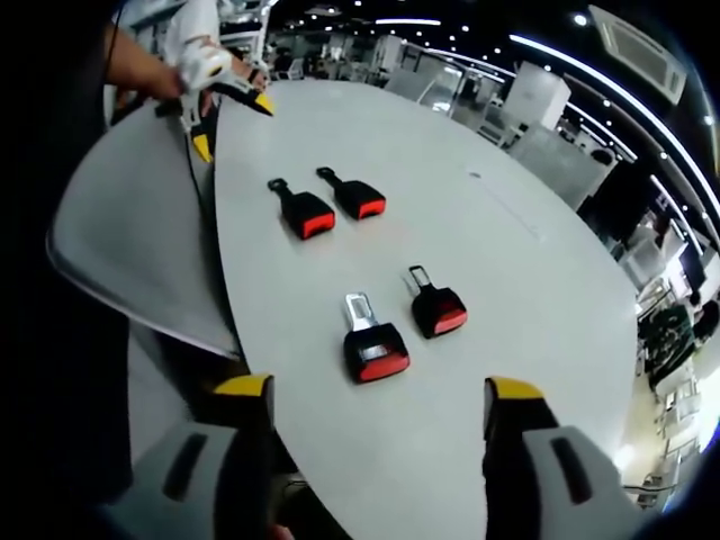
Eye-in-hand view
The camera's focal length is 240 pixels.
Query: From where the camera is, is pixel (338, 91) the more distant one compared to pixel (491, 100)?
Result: no
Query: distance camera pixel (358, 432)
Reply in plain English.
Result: From where the picture was taken, pixel (358, 432) is about 6.7 in away.
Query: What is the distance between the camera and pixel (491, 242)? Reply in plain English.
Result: Seen from the camera, pixel (491, 242) lies at a depth of 14.9 in.
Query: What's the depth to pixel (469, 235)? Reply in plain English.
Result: The picture puts pixel (469, 235) at a depth of 14.7 in.
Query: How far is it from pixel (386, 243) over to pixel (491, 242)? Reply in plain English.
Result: The segment joining pixel (386, 243) and pixel (491, 242) has a length of 8.0 in.
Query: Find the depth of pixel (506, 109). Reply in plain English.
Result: The depth of pixel (506, 109) is 118.4 in.
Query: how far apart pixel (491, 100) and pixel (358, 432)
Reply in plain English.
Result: Pixel (491, 100) and pixel (358, 432) are 197.5 in apart.
